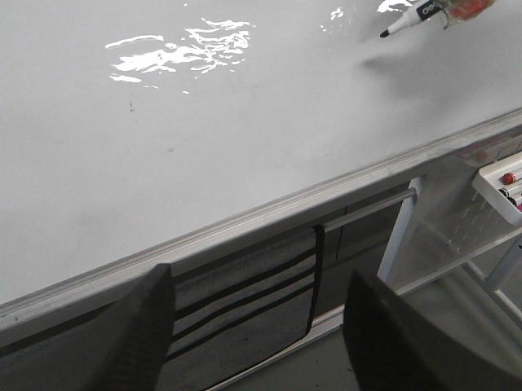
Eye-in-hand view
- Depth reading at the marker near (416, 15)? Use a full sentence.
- From the lens, the marker near (416, 15) is about 311mm away.
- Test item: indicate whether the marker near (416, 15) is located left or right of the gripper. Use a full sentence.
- The marker near (416, 15) lies to the gripper's right.
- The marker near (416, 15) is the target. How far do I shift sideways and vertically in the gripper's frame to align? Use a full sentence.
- To line the gripper up with the marker near (416, 15) in its own frame, it should move 122mm to the right and 80mm up.
